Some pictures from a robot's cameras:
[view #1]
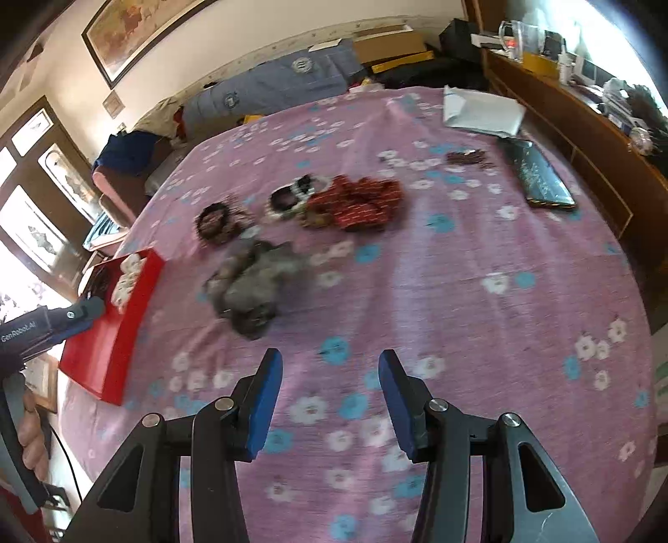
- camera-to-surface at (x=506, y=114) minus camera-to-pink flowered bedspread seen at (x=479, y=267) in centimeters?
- roughly 10.5 cm
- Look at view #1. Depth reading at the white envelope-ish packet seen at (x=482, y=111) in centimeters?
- roughly 32.4 cm
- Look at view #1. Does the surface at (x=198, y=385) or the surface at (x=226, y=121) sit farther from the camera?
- the surface at (x=226, y=121)
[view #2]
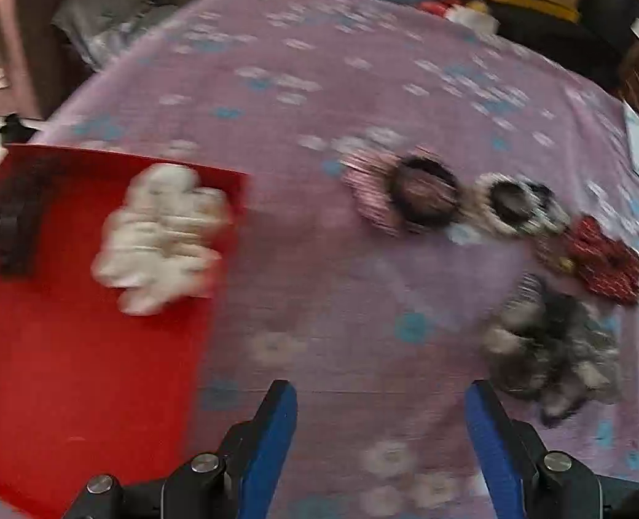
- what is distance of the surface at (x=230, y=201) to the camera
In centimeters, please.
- roughly 24.5 cm
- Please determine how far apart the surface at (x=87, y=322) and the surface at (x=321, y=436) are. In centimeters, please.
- roughly 16.1 cm
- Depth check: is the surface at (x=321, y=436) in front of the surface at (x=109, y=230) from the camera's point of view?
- yes
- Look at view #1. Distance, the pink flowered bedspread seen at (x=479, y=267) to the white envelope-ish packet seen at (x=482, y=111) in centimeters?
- roughly 35.9 cm
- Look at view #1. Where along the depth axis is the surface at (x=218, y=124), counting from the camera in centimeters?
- roughly 142.3 cm
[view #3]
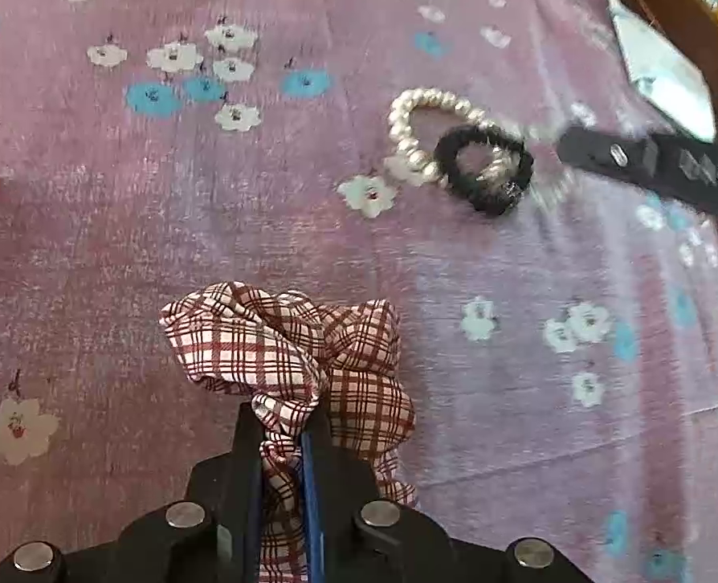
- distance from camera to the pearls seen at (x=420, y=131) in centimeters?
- roughly 24.9 cm
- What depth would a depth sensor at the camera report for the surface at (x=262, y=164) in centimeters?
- roughly 20.3 cm
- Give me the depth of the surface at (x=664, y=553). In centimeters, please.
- roughly 19.4 cm
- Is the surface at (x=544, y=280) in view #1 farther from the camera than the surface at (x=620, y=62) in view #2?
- no
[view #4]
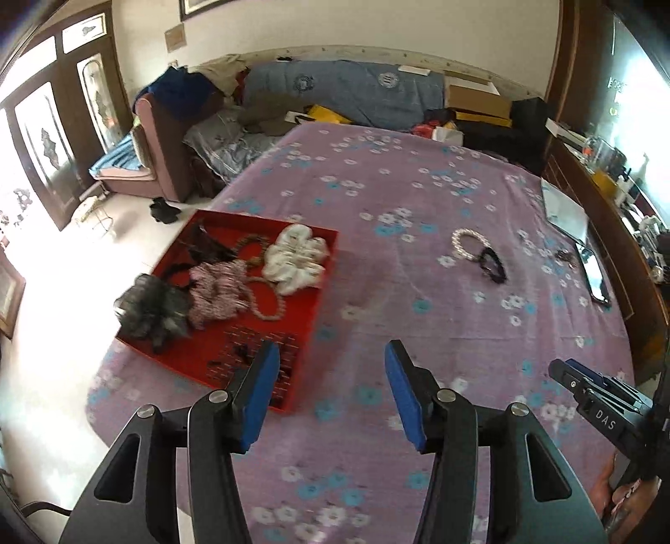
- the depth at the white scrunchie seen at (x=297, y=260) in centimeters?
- roughly 31.9 cm
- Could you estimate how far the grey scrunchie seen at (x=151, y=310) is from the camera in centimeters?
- roughly 24.4 cm
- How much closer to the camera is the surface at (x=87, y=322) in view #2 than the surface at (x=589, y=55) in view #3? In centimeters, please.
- 17.8 cm
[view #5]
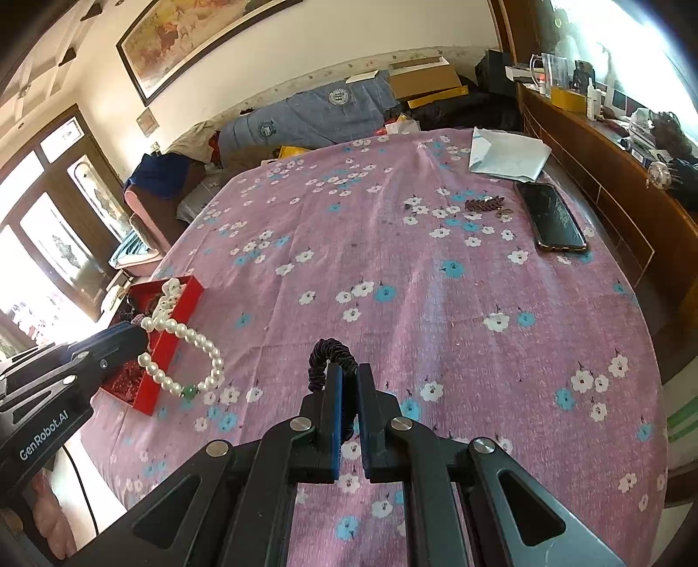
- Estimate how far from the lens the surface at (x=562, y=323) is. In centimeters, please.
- roughly 20.1 cm
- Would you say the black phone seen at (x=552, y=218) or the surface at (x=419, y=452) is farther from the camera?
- the black phone seen at (x=552, y=218)
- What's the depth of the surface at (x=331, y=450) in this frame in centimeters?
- roughly 7.0 cm
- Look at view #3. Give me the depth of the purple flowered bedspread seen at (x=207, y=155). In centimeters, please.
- roughly 19.5 cm
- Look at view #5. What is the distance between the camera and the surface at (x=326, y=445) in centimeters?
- roughly 7.2 cm
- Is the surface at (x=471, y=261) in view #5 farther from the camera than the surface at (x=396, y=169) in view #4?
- no
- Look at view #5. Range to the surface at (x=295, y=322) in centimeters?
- roughly 30.6 cm
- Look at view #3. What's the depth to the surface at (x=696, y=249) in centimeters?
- roughly 31.6 cm
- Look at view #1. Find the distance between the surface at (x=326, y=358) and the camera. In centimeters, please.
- roughly 19.8 cm
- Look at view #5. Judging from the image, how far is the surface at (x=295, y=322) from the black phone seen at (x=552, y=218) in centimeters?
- roughly 36.9 cm
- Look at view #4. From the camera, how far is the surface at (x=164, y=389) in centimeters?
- roughly 23.3 cm
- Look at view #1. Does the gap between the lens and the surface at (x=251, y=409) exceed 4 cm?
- yes
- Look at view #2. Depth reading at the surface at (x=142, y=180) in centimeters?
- roughly 22.5 cm
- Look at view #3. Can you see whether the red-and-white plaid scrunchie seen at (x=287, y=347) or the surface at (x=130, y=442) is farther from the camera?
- the surface at (x=130, y=442)
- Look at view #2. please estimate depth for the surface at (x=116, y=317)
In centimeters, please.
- roughly 21.1 cm
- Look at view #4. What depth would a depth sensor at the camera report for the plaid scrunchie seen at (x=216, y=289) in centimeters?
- roughly 28.8 cm
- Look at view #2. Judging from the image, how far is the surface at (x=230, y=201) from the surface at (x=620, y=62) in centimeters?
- roughly 145.9 cm
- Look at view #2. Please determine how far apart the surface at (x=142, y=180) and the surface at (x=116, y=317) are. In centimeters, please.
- roughly 8.7 cm
